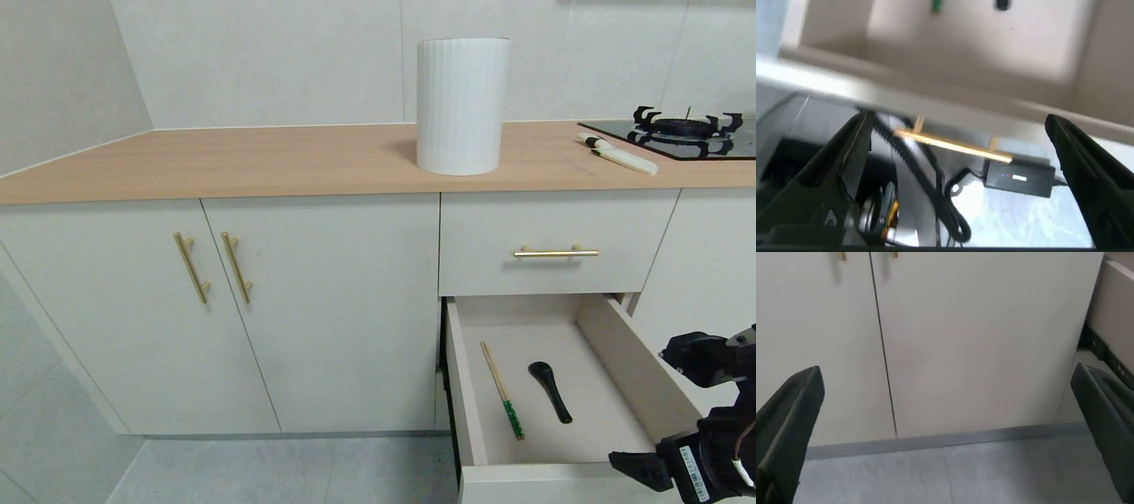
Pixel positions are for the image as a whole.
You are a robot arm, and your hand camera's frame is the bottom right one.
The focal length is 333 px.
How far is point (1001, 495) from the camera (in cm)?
85.0
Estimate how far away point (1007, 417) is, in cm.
85.3
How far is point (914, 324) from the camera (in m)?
0.651
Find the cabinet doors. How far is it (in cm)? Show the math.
Position in the image: (988, 295)
Edges: (884, 319), (1083, 319)
Size in pixels = 1083 - 884 = 199 px
Actual size ≈ 40.7 cm
Distance from the camera = focal length × actual size / size in pixels = 333 × 40.7 / 199 = 68.1 cm
